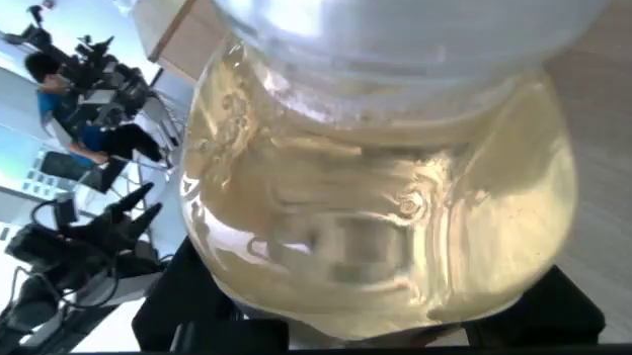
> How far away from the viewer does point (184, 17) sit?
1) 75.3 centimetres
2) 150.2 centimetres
1
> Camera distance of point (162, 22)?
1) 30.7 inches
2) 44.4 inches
1
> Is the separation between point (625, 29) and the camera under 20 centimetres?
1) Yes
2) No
2
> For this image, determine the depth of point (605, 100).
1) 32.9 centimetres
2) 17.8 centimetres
1
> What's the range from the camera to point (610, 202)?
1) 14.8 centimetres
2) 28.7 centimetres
2
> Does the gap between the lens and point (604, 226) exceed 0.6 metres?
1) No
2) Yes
1
